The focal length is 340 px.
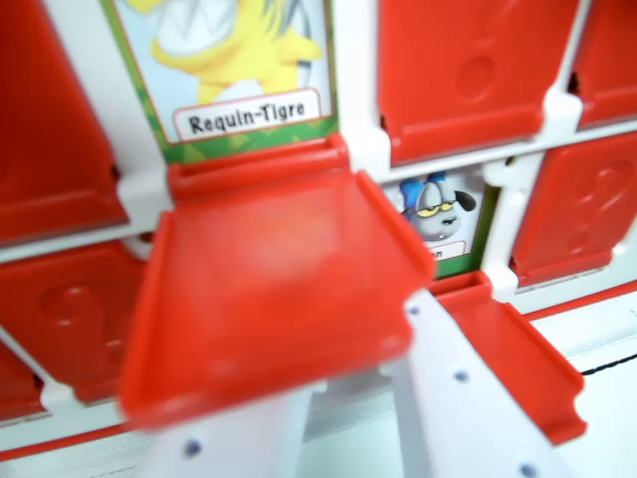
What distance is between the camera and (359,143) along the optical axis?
5.2cm

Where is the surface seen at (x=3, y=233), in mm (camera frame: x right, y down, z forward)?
(-43, 1, 47)

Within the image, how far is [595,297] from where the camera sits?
0.097 m

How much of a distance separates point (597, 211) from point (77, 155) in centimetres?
9.8

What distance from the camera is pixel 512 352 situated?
70 millimetres

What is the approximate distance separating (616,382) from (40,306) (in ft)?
0.529

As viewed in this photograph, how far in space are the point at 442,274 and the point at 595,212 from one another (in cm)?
3.5

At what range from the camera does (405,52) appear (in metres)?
0.048

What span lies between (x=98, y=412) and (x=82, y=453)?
0.065 feet

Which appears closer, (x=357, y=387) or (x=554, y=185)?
(x=554, y=185)

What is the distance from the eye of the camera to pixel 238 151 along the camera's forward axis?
5.1cm

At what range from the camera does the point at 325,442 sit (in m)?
0.103

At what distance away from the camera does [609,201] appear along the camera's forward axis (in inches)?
2.97

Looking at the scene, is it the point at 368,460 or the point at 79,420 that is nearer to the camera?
the point at 79,420

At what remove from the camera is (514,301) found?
87mm

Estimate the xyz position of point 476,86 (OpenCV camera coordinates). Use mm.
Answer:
(24, -21, 53)

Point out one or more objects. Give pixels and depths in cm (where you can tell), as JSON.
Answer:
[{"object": "small card", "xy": [443, 214]}, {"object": "picture card", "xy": [234, 75], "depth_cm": 4.5}]

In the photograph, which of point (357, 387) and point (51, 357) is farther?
point (357, 387)
